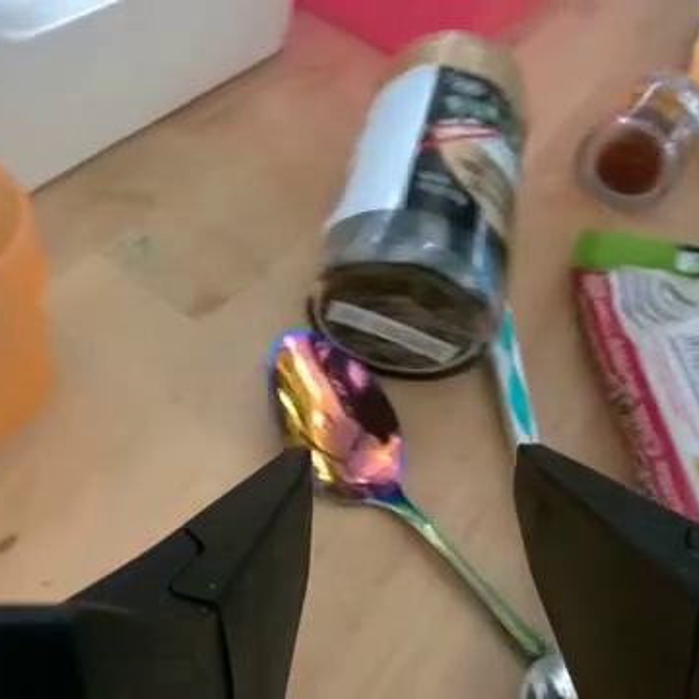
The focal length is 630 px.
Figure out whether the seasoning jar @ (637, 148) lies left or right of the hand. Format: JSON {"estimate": "right"}
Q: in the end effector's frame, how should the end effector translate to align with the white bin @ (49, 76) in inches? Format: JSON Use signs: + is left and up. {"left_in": 4.0, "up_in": 2.8}
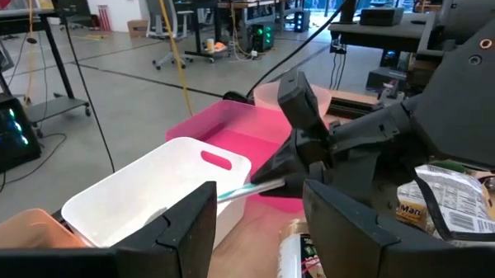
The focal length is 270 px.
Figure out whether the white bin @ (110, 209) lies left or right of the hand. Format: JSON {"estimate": "left"}
